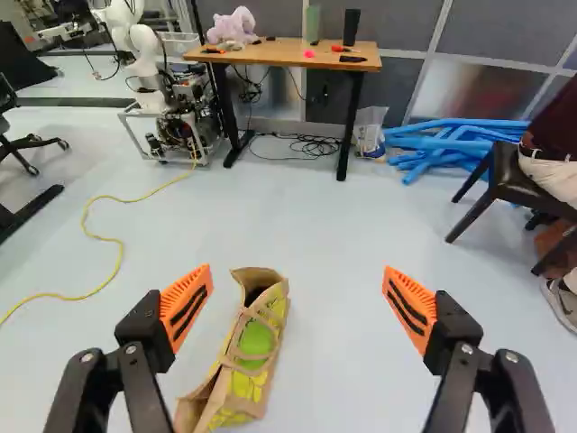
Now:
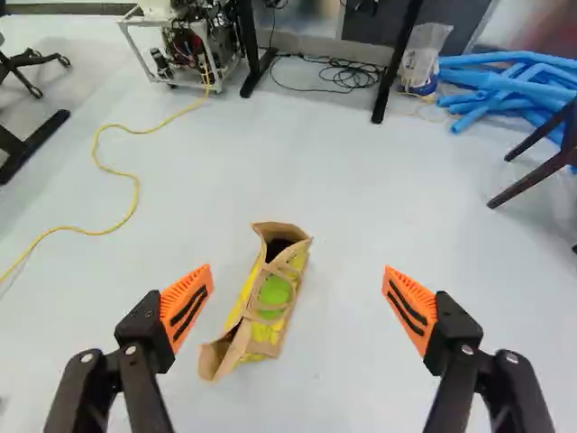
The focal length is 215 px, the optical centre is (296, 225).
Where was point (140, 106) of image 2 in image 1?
[132, 179]
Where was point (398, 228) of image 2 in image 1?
[370, 268]
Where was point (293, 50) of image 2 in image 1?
[267, 130]
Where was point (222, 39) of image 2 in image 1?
[208, 125]
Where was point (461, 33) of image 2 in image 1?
[397, 111]
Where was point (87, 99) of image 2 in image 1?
[81, 175]
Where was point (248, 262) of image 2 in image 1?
[230, 315]
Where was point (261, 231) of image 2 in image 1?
[240, 278]
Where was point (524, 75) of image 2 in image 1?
[452, 135]
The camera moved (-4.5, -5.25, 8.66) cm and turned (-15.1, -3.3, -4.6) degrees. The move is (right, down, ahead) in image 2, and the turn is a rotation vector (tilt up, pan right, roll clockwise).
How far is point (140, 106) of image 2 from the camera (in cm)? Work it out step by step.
Match in image 1: (132, 179)
Lens distortion: small
With the camera's turn undone = (132, 179) rotated by (15.1, 3.3, 4.6) degrees = (142, 104)
Disparity in x = 142 − 140 = 2 px, too small to triangulate
Depth ≈ 143.2 cm
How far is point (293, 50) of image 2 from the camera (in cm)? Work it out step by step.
Match in image 1: (267, 130)
Lens distortion: small
With the camera's turn undone = (267, 130) rotated by (15.1, 3.3, 4.6) degrees = (287, 50)
Disparity in x = 287 − 293 = -6 px, too small to triangulate
Depth ≈ 158.8 cm
